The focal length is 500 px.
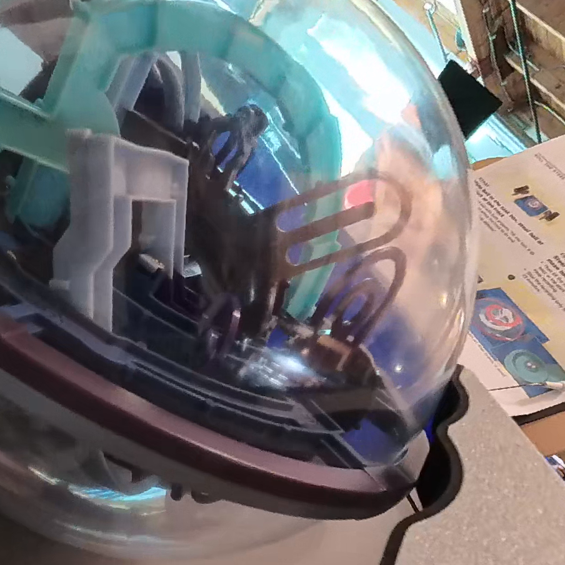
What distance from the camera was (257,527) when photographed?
10.1cm

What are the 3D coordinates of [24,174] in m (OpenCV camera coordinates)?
(-0.042, -0.017, 0.078)

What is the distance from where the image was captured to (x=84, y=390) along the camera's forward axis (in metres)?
0.061

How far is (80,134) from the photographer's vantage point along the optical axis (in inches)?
3.19

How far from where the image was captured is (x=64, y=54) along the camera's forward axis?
0.283 ft

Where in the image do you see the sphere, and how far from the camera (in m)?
[149,240], 0.080 m

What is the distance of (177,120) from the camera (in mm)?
89

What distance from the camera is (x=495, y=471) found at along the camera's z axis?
9.3 centimetres

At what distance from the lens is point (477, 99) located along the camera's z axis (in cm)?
213.1

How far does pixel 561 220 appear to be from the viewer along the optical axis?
2.099 feet

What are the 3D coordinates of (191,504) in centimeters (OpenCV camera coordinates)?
(-1.8, 4.4, 9.2)

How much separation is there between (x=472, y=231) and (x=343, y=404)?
0.164 ft
